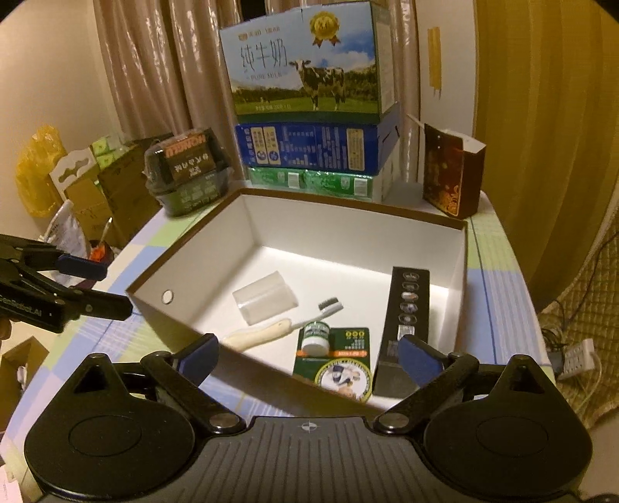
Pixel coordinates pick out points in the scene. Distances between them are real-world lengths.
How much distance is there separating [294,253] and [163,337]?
24.9 cm

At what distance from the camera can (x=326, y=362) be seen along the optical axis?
0.317 meters

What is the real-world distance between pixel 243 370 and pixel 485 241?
0.452 meters

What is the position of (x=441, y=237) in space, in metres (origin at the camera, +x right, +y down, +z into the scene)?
(0.169, -0.033, 0.338)

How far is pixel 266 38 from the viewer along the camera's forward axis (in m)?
0.357

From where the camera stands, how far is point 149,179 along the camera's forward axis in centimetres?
55.2

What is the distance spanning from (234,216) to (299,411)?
1.006 ft

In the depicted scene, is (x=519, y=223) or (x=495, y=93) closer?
(x=495, y=93)

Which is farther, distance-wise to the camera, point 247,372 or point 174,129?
point 174,129

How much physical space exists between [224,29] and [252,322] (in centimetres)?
49.5

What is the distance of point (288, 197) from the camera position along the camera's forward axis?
1.355 ft

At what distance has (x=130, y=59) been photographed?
45.13 inches

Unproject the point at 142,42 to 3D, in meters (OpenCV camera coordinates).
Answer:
(-0.945, -1.260, 1.058)

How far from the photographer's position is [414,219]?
34.3 centimetres

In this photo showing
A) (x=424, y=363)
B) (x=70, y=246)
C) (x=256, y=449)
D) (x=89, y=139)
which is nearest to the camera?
(x=256, y=449)

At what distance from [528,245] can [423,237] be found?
1.881 feet

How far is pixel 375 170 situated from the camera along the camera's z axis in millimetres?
458

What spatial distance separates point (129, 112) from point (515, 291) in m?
2.080

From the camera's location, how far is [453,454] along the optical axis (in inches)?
1.64

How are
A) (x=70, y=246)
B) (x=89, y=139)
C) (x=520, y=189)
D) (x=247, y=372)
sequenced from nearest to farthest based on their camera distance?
(x=247, y=372) < (x=520, y=189) < (x=70, y=246) < (x=89, y=139)

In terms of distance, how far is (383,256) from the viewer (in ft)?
1.319

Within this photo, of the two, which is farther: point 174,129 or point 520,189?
point 174,129

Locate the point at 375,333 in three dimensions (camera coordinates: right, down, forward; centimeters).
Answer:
(8.3, 8.7, 34.2)
